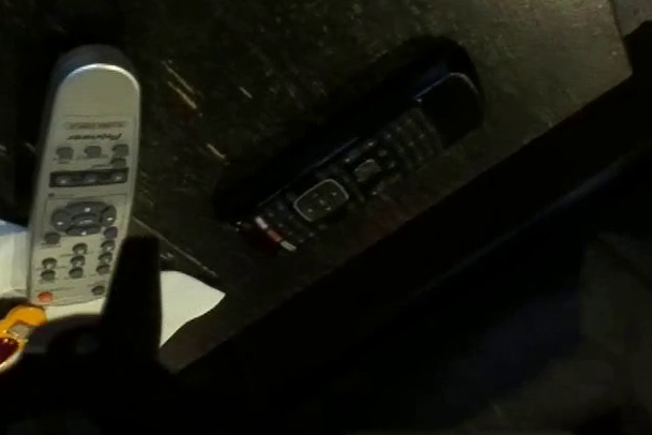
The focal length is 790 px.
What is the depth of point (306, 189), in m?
0.409
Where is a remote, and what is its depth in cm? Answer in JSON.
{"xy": [88, 139], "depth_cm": 33.1}
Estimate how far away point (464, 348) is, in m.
0.791
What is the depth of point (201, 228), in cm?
43.3
